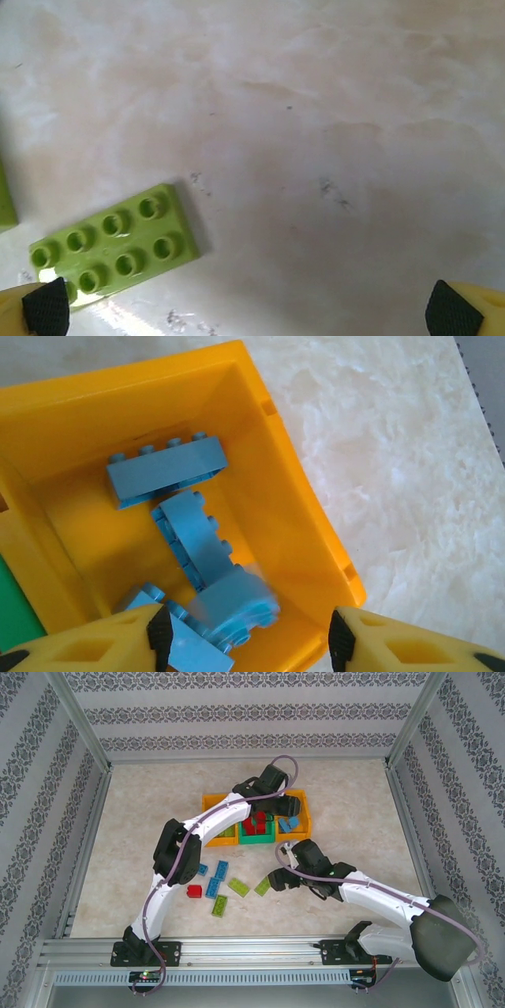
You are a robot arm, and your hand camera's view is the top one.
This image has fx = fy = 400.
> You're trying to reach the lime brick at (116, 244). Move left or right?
From what I can see, left.
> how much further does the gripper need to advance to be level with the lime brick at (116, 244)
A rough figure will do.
The lime brick at (116, 244): 5 centimetres.
